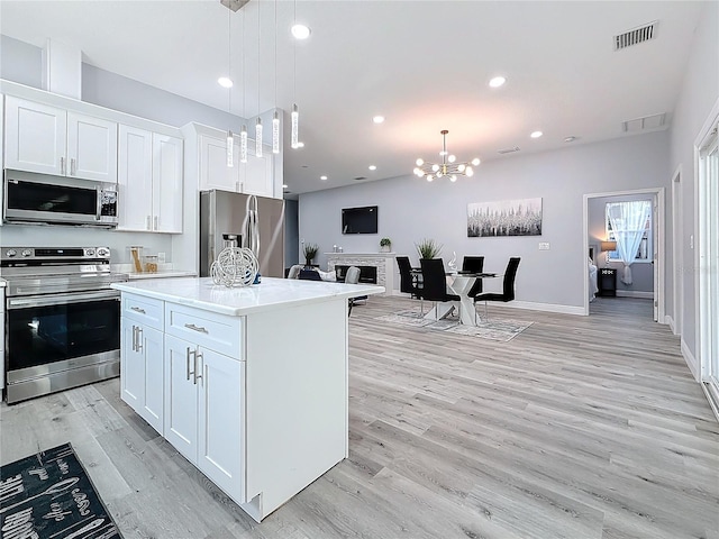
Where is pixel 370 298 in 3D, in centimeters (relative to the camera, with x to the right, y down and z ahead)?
(26, 69, 814)

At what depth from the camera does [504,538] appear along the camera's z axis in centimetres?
129

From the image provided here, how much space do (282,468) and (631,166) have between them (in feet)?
22.1

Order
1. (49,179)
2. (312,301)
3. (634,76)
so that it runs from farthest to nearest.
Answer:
(634,76)
(49,179)
(312,301)

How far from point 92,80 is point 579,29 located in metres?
4.58

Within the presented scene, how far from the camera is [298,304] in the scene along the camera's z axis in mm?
1479

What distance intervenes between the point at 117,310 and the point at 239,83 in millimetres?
2669

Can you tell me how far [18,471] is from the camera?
5.59 feet

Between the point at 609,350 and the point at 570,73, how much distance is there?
303cm

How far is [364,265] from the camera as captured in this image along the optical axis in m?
8.88

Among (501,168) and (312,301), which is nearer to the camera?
(312,301)

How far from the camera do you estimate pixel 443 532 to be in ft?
4.34

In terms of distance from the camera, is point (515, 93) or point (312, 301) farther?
point (515, 93)

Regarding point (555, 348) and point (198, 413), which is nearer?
point (198, 413)

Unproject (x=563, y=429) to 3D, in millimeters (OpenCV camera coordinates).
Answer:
(1269, 997, 2117)

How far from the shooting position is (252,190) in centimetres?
430

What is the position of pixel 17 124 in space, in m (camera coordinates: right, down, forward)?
(-2.77, -1.18, 2.76)

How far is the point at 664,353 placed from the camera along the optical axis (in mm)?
3703

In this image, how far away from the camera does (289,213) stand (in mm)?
12039

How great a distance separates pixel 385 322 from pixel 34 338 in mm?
3973

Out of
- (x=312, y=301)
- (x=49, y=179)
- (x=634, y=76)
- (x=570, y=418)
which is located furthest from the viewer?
(x=634, y=76)

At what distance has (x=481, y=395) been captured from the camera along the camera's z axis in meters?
2.61

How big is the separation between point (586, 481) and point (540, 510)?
37 cm
